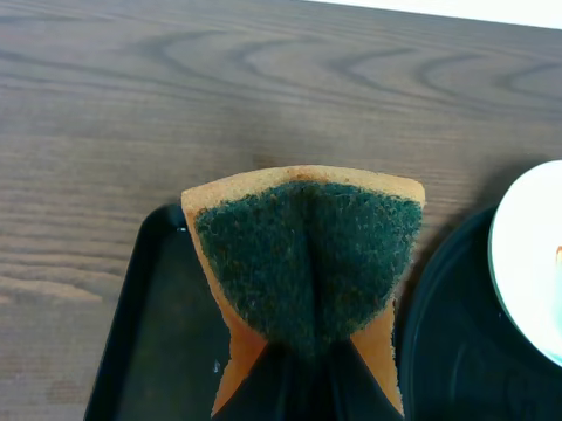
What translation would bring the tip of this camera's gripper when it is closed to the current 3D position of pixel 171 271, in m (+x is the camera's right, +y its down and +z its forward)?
(-0.090, 0.013, 0.203)

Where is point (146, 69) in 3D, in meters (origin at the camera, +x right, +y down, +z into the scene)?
(-0.129, -0.137, 0.378)

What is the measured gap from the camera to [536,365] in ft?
0.962

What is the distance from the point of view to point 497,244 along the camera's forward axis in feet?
0.986

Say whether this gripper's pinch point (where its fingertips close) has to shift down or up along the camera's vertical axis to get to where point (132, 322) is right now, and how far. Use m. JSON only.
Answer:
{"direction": "down", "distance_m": 0.046}

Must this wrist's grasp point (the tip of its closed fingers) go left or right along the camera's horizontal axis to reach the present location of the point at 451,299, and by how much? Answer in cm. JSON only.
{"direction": "right", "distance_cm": 13.6}

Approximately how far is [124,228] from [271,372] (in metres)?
0.272

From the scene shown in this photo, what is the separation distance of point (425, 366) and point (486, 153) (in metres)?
0.227

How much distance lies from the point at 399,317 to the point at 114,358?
211 mm

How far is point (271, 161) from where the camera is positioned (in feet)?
1.148

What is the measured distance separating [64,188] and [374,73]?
318 mm

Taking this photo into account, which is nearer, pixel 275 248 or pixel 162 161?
pixel 275 248

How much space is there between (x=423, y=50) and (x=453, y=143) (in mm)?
127

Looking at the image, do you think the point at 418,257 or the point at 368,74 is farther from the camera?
the point at 368,74

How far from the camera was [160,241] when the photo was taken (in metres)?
0.295

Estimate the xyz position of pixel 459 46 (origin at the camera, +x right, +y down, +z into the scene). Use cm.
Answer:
(21.4, -19.8, 43.8)

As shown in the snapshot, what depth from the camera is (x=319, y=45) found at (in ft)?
1.360

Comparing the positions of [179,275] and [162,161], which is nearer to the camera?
[179,275]

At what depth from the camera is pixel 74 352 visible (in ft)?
0.896

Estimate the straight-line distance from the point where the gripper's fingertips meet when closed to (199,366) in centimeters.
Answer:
20.5

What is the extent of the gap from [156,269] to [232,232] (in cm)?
23.0

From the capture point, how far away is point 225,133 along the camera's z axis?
0.357m

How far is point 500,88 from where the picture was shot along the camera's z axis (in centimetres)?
41.8

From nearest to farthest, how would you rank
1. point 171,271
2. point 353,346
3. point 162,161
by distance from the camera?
point 353,346, point 171,271, point 162,161

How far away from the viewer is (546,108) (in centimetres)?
41.3

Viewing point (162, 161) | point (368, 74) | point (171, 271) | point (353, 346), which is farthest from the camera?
point (368, 74)

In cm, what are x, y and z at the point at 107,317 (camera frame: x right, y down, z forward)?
(-12.5, 7.7, 28.4)
